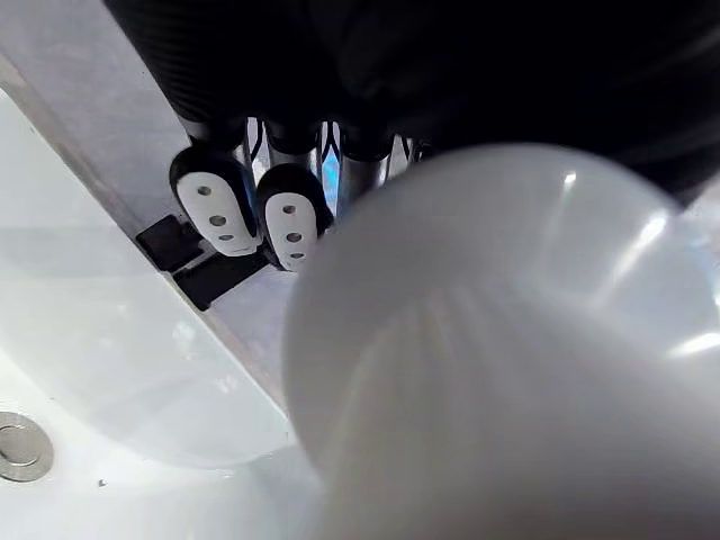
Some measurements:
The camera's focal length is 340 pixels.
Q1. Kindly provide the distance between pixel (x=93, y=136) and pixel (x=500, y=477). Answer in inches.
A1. 16.4 inches

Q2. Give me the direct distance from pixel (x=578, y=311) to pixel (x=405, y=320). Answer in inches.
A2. 2.2 inches

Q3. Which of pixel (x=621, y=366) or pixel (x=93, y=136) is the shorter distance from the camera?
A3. pixel (x=621, y=366)

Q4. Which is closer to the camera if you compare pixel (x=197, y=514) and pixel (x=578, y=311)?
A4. pixel (x=578, y=311)

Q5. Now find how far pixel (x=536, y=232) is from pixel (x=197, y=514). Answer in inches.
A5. 12.2 inches

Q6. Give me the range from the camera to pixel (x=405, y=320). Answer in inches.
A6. 4.7 inches

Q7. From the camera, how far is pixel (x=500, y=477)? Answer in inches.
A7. 4.3 inches

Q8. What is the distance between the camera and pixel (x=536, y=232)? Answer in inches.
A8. 4.2 inches

